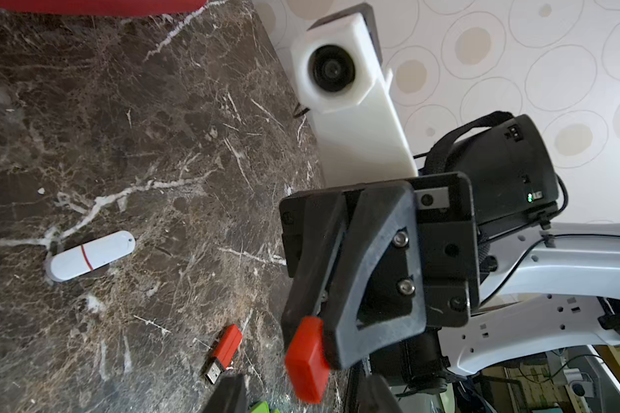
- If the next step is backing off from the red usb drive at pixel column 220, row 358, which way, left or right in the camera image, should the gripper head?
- right
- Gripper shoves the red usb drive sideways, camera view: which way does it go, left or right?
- left
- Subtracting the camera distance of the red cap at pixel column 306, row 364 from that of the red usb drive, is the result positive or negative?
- positive
